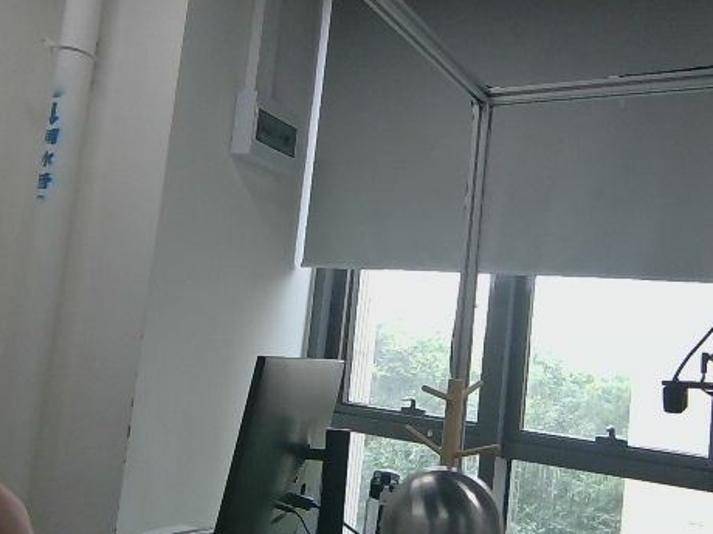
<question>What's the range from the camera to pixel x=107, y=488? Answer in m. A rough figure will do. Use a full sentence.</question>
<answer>In camera coordinates, pixel x=107, y=488 has a depth of 1.8 metres.</answer>
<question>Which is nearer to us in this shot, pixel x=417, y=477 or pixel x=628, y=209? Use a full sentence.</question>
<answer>Comparing pixel x=417, y=477 with pixel x=628, y=209, the nearer to the camera is pixel x=417, y=477.</answer>
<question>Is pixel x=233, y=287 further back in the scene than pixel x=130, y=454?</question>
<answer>Yes.</answer>
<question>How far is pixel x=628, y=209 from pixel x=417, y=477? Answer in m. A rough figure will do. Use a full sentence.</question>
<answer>The distance from pixel x=628, y=209 to pixel x=417, y=477 is 2.0 metres.</answer>
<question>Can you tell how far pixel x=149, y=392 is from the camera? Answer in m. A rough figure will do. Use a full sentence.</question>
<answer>Looking through the camera, pixel x=149, y=392 is about 1.8 metres away.</answer>
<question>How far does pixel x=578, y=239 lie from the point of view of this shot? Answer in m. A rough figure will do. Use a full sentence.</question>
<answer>Relative to the camera, pixel x=578, y=239 sits at a depth of 2.0 metres.</answer>
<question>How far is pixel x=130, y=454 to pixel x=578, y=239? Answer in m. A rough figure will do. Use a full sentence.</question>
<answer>The distance of pixel x=130, y=454 from pixel x=578, y=239 is about 1.3 metres.</answer>
